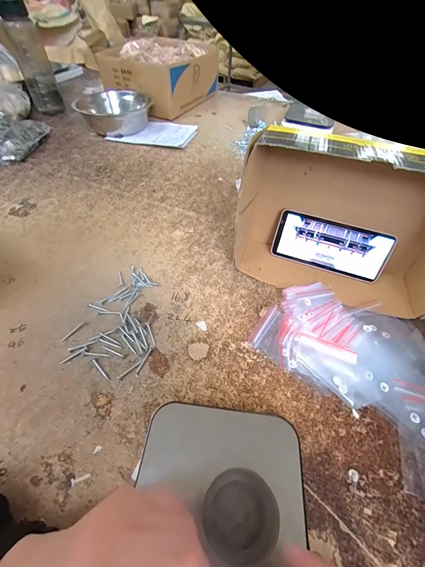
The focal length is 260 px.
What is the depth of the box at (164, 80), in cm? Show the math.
Opposite edges: (102, 83), (217, 80)
True size across the line of sight ≈ 38.3 cm
Size in the image = sqrt((217 - 102)^2 + (83 - 80)^2) = 115 px
Depth = focal length * true size / size in the image = 260 * 38.3 / 115 = 86.6 cm
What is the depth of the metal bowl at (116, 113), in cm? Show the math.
Opposite edges: (71, 105), (152, 103)
True size across the line of sight ≈ 22.7 cm
Size in the image = sqrt((152 - 71)^2 + (105 - 103)^2) = 81 px
Depth = focal length * true size / size in the image = 260 * 22.7 / 81 = 72.9 cm
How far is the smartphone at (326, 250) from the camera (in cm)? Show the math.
Opposite edges: (275, 231), (387, 261)
True size across the line of sight ≈ 17.8 cm
Size in the image = sqrt((387 - 275)^2 + (261 - 231)^2) = 116 px
Depth = focal length * true size / size in the image = 260 * 17.8 / 116 = 39.9 cm
